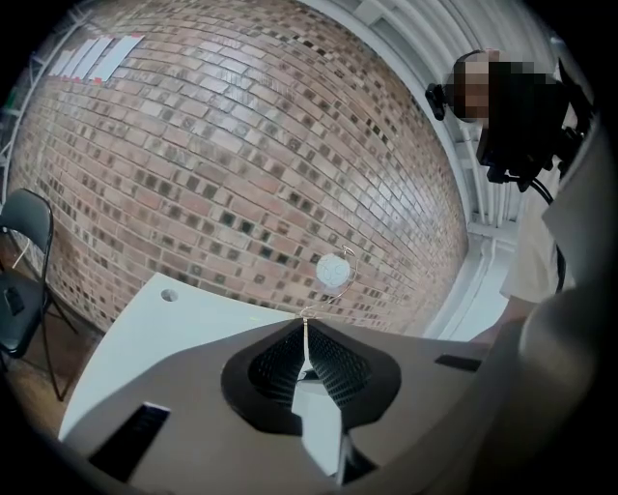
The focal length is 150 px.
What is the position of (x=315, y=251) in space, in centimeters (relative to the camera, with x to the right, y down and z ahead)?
(4.6, 3.2, 66.6)

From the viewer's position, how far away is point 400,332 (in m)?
1.434

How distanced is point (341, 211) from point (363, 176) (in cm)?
21.2

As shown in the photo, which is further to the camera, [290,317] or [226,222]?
[290,317]

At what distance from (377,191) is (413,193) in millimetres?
374

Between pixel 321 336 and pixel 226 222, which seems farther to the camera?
pixel 226 222

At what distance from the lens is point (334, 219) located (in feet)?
2.144

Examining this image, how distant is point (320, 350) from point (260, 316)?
21.53 inches

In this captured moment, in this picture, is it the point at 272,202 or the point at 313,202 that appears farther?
the point at 313,202

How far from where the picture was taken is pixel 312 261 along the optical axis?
2.214 ft

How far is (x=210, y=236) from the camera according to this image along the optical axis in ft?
1.601

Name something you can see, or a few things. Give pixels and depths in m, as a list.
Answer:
- stand (335,272): 0.563 m

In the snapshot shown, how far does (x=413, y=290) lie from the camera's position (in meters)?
1.198

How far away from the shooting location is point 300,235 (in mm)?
616

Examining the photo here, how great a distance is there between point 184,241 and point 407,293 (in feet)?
5.392

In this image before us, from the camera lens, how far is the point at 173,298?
0.363m

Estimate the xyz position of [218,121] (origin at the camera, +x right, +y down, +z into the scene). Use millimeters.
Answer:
(-306, -438, 376)

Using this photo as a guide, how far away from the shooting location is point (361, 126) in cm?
56.2
